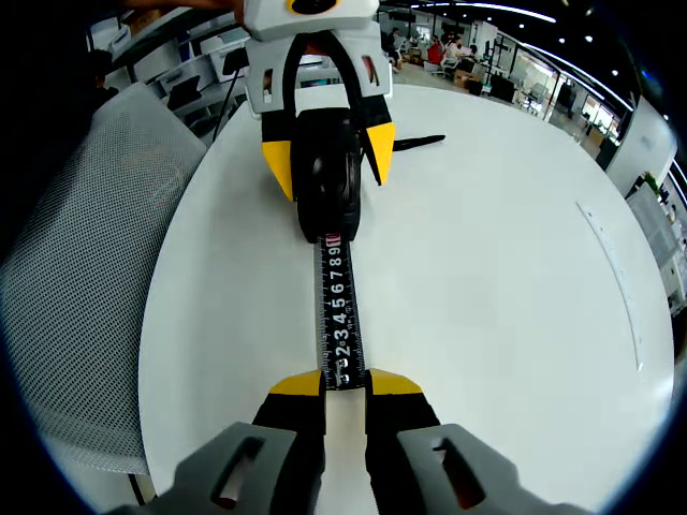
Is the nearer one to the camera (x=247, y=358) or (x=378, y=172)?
(x=247, y=358)

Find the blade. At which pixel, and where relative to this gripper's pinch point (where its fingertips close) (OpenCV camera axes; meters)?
(338, 306), offset (-0.009, -0.038, 0.008)

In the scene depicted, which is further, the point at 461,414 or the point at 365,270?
the point at 365,270

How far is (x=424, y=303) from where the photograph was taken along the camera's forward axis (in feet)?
0.485

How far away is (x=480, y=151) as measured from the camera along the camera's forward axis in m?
0.255

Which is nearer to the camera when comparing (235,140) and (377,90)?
(377,90)

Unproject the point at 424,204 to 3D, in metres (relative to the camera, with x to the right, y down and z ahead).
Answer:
(0.070, -0.056, 0.195)

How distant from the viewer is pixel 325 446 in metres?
0.102

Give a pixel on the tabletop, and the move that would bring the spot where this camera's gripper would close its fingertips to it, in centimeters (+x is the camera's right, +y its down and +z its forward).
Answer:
[483, 247], offset (11.3, -7.8, 4.5)

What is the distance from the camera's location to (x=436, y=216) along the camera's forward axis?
187 mm

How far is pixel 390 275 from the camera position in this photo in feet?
0.521

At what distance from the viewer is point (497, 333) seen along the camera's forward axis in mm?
133

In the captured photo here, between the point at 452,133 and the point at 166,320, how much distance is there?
41.9cm

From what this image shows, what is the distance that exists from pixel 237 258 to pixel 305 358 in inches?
3.85

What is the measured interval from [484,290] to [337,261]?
0.372 feet

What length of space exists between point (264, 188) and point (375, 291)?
0.153 m

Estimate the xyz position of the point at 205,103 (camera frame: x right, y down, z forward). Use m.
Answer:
(-0.672, -0.767, 0.707)

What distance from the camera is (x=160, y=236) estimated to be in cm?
19.6

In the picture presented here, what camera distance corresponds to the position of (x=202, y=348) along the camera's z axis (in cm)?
13.1
